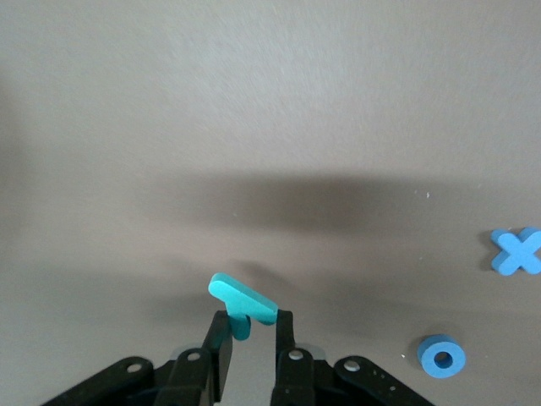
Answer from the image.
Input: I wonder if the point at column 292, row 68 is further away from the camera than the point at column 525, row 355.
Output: no
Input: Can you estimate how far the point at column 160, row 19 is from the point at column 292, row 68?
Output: Just about 7.2 cm.
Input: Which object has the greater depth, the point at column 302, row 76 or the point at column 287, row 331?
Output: The point at column 302, row 76 is further.
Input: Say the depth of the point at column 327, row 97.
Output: Somewhere near 16.8 cm.
